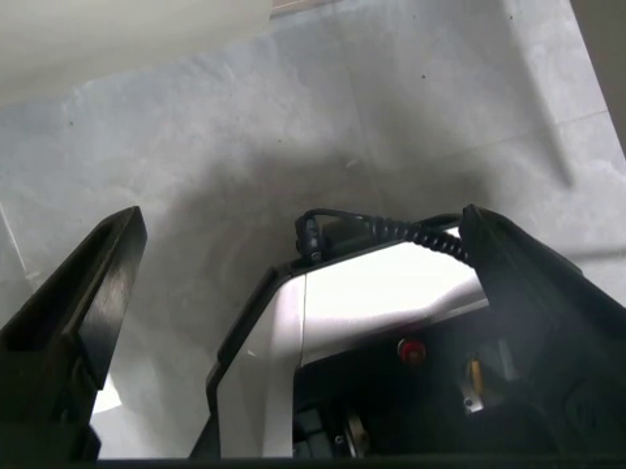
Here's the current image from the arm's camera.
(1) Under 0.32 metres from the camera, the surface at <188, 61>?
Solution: No.
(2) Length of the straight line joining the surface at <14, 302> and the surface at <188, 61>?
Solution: 0.404 metres.
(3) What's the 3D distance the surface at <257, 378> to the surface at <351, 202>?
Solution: 0.315 metres.
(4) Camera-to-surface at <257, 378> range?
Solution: 0.427 metres.
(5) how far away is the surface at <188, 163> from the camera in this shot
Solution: 0.594 metres.
